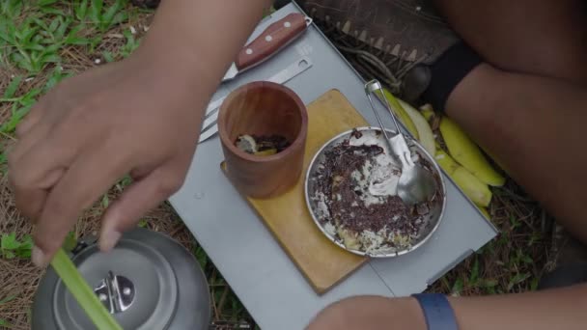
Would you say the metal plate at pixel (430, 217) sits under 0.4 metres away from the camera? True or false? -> False.
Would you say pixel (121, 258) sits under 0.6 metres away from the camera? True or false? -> False.
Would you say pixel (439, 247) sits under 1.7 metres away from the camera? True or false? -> True.
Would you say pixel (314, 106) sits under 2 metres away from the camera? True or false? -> True.
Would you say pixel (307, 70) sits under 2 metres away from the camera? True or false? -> True.
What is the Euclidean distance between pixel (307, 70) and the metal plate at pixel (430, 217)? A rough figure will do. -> 22 centimetres.
